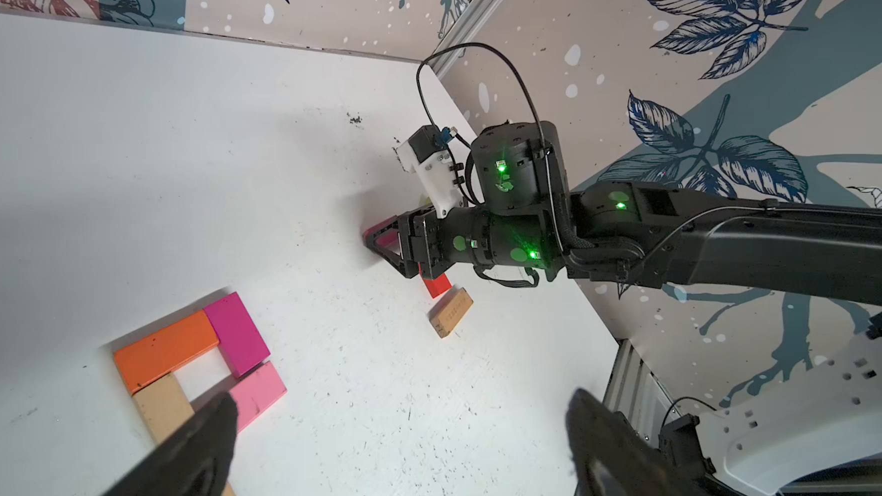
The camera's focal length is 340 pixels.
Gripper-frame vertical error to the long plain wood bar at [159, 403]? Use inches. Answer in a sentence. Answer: The TCP, moving up or down in gripper coordinates to center on the long plain wood bar at [159, 403], needs to go 4.9 in down.
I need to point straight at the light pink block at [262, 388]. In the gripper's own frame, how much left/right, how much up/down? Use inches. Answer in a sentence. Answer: In gripper coordinates, pointing the fingers straight at the light pink block at [262, 388] calls for a shift of 4.3 in to the left and 5.9 in down.
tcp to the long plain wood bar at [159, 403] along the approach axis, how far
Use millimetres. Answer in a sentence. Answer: Moving straight along its axis, the tool tip reaches the level of the long plain wood bar at [159, 403] after 89 mm.
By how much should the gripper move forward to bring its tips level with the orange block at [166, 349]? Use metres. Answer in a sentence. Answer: The along-axis distance from the fingertips to the orange block at [166, 349] works out to 0.117 m.
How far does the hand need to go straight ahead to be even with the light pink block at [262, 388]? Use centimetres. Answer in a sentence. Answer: The gripper's remaining advance to be level with the light pink block at [262, 388] is 12.0 cm.
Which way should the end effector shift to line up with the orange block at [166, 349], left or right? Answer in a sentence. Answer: To center on the orange block at [166, 349], the arm must translate left.
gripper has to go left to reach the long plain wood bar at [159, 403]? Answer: yes
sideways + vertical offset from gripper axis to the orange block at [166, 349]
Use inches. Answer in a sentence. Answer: In the tool frame, pointing the fingers straight at the orange block at [166, 349] calls for a shift of 6.8 in to the left and 4.2 in down.
